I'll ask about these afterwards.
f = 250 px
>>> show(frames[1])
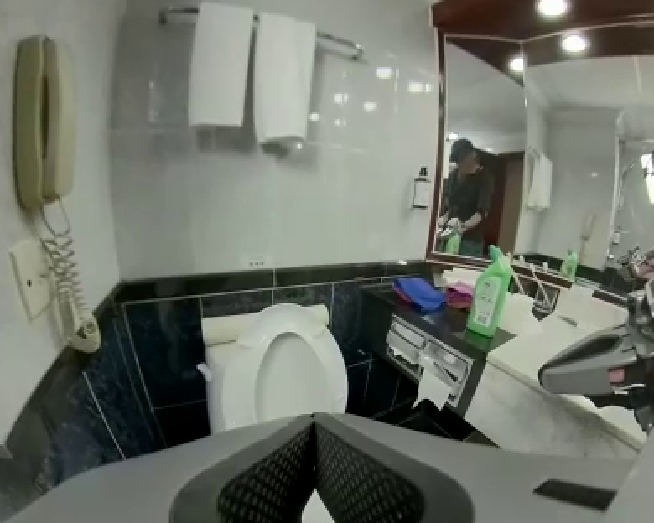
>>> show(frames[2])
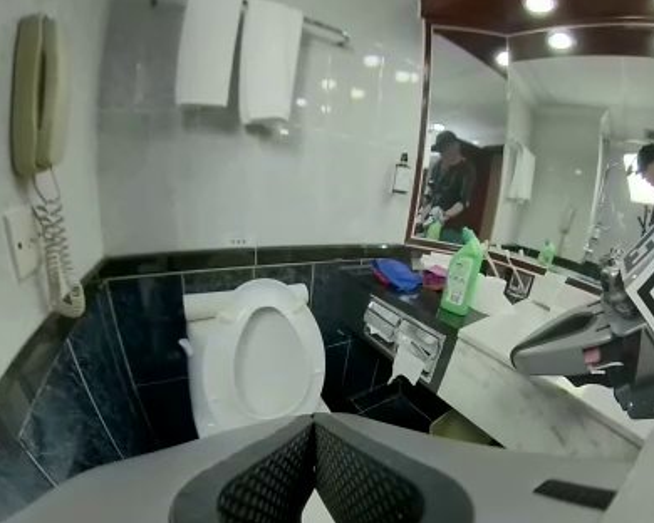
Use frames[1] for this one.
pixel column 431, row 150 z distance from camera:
102.3 centimeters.
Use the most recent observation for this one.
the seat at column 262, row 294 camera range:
63.2 centimeters.
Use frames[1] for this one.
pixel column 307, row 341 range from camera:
63.3 centimeters.
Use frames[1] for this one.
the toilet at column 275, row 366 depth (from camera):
62.5 centimeters.
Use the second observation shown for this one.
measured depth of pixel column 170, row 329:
72.4 centimeters.
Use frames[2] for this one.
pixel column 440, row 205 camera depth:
118.0 centimeters.
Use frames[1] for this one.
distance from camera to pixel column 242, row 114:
57.8 centimeters.
